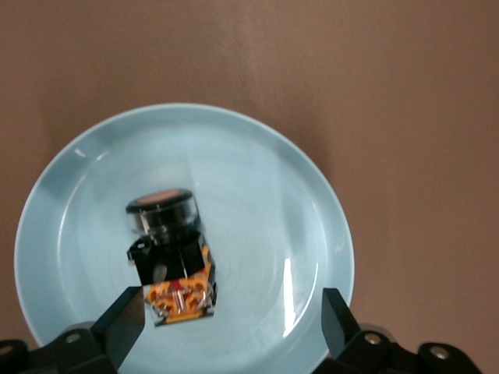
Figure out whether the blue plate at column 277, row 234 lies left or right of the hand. Right.
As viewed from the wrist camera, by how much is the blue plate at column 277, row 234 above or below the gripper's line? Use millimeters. 35 millimeters up.
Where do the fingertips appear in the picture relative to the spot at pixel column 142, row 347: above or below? Above.
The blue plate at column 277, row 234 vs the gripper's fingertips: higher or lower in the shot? Higher.
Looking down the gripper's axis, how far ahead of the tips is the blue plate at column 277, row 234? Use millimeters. 18 millimeters.
